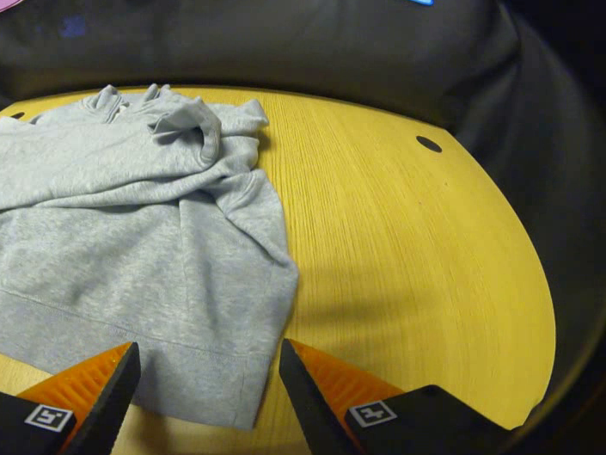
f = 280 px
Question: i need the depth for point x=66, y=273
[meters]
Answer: 0.15 meters

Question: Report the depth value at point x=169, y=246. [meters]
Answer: 0.20 meters

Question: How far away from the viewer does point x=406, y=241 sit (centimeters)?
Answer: 27 centimeters

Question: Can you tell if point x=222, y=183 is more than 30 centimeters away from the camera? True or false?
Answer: false

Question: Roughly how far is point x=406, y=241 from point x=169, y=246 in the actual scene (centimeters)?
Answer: 23 centimeters

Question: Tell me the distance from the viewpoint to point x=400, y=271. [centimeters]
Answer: 24 centimeters

